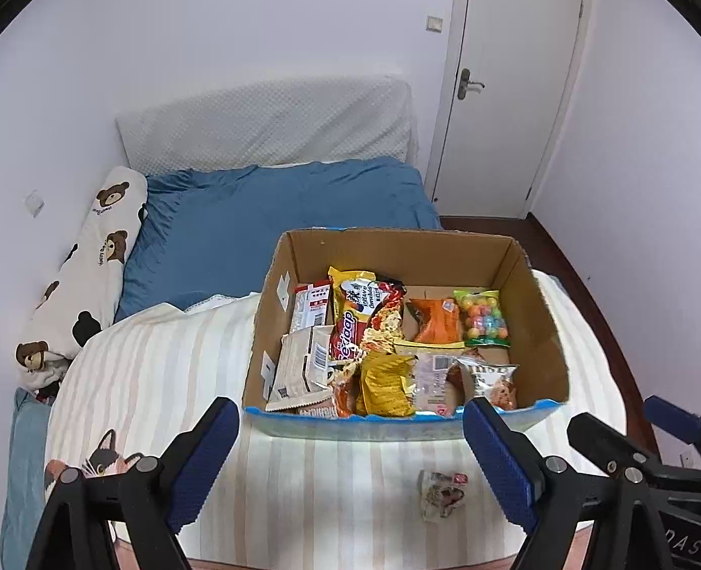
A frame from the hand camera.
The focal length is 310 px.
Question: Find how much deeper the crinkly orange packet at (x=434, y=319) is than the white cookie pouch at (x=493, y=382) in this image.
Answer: 7.9 centimeters

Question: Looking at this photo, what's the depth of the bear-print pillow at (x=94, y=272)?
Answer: 84.5 centimeters

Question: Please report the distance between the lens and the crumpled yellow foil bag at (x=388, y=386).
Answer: 32.0 centimeters

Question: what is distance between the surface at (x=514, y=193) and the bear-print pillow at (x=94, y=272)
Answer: 246.8 centimeters

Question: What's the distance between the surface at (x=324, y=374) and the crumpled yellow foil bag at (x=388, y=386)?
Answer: 7.2 centimeters

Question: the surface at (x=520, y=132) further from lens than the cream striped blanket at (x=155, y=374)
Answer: yes

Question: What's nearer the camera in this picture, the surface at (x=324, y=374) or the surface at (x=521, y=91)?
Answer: the surface at (x=324, y=374)

